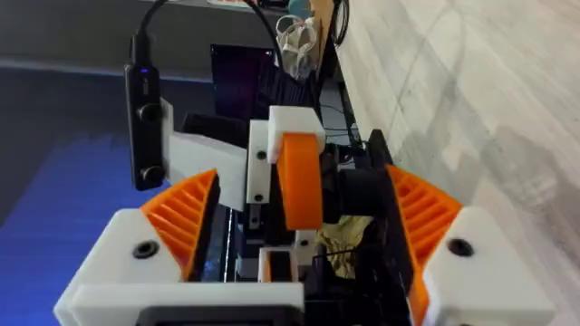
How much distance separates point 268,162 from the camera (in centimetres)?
26.5

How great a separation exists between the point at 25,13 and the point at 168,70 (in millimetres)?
1306

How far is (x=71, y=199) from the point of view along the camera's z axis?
8.243ft

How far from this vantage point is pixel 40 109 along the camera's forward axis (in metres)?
3.044

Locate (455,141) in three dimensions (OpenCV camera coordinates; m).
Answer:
(0.154, -0.016, 0.317)

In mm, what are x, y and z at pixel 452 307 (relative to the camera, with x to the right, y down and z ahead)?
(43, 40, 89)

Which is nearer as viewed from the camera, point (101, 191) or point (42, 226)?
point (42, 226)

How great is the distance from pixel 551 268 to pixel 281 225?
192 mm

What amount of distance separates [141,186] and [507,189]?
1.062 feet

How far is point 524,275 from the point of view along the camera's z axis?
0.097 m

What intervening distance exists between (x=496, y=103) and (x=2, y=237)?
2.979 meters

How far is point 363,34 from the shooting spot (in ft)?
1.960

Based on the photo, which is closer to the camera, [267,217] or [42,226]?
[267,217]

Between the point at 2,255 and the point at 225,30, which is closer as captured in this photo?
the point at 2,255

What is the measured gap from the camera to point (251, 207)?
0.295m

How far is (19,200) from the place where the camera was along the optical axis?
2444mm

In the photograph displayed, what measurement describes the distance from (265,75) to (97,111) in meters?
2.728

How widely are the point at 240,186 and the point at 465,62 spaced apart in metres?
0.237

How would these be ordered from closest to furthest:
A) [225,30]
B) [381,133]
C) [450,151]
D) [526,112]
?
[526,112] → [450,151] → [381,133] → [225,30]

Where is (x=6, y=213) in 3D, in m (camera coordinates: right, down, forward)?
(-2.055, 0.395, 2.367)

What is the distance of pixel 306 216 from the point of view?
0.600 ft

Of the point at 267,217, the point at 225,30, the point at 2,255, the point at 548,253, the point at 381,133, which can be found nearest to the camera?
the point at 548,253

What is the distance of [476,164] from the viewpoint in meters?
0.286
